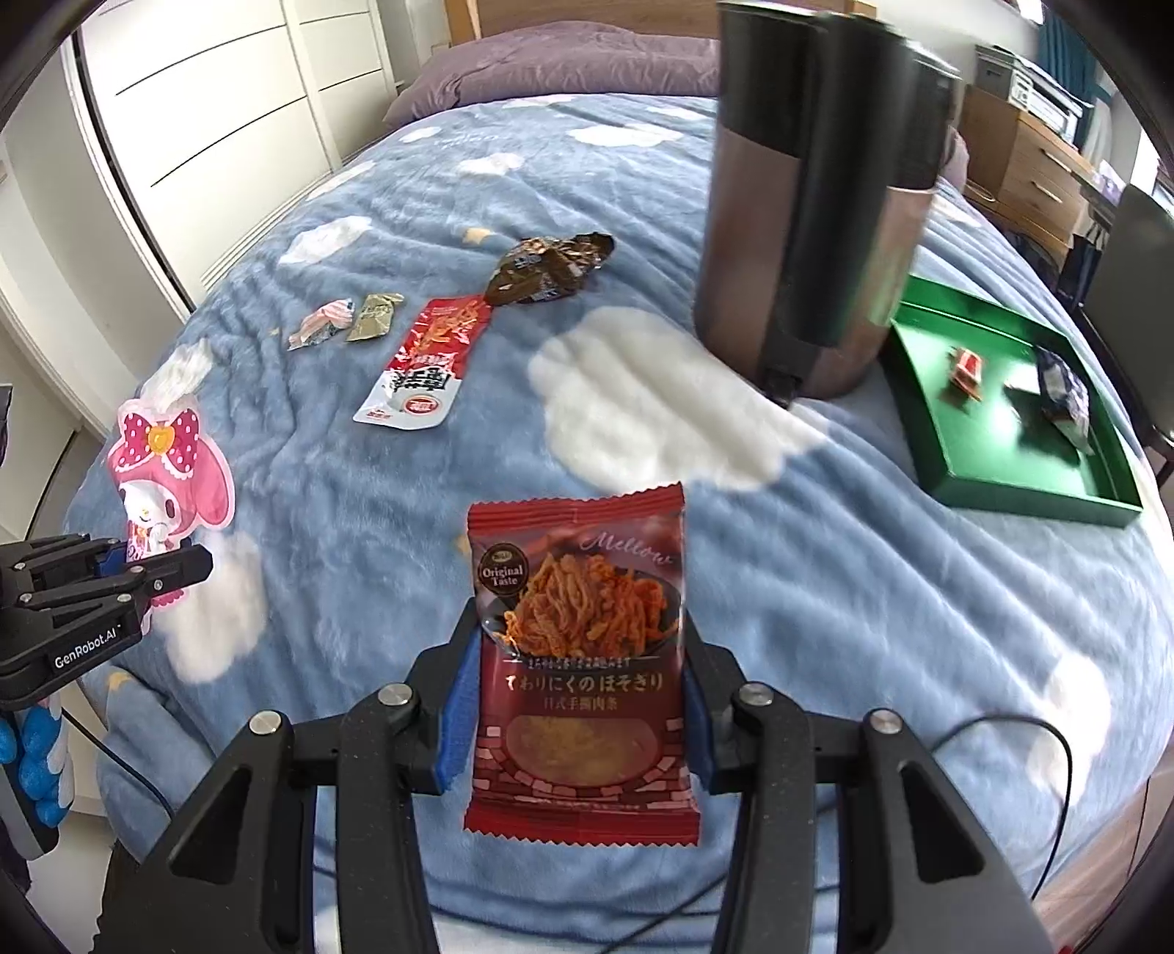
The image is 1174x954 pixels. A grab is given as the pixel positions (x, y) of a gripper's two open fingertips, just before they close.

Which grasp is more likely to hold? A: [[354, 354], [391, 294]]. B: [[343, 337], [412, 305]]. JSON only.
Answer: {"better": "A", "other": "slips"}

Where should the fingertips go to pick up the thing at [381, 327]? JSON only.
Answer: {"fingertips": [[357, 314], [407, 313]]}

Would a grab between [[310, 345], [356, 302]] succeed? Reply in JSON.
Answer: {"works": false, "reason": "slips"}

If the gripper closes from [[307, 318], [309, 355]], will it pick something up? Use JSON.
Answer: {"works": true}

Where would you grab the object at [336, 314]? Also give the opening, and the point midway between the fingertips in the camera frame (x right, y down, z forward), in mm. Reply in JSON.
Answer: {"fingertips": [[305, 358], [346, 292]], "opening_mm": 89, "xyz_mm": [-221, -150, 341]}

